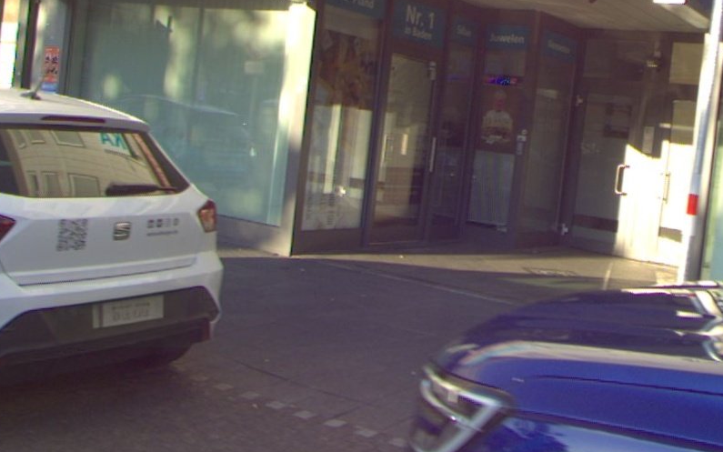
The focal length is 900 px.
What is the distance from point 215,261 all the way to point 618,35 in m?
8.27

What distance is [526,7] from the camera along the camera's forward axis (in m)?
10.7

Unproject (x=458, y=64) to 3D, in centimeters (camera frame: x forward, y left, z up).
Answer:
(1147, -127, 202)

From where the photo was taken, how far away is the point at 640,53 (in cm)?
1370

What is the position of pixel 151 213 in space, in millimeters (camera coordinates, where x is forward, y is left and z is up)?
(4482, 993, 67)

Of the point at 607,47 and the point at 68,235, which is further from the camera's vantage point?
the point at 607,47

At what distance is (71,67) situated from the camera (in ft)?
36.8

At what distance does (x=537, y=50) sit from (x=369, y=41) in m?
2.37

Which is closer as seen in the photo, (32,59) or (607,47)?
(32,59)

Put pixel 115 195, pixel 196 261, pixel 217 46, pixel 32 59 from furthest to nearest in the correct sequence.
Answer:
pixel 32 59, pixel 217 46, pixel 196 261, pixel 115 195

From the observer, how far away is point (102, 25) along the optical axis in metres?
11.4

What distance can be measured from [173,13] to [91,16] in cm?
155

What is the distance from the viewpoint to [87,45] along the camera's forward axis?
1153cm

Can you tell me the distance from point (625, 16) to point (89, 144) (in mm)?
7621

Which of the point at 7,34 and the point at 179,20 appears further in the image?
the point at 7,34

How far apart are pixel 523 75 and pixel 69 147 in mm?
7646

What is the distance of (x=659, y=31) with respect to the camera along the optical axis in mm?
11119

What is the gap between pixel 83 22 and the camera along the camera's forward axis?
37.7 feet

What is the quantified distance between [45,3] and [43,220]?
8.37 m

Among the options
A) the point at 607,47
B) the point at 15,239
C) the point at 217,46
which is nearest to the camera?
the point at 15,239

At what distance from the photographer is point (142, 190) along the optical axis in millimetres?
4474

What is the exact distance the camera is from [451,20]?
10.7 meters

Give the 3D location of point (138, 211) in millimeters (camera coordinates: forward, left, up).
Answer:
(4423, 1037, 74)
